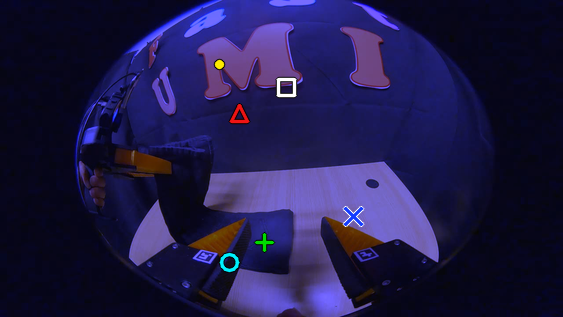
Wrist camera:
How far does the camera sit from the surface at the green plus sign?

276 millimeters

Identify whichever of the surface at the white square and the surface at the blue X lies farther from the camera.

the surface at the white square

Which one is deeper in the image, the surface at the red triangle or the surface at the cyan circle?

the surface at the red triangle

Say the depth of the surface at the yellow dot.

355 millimeters

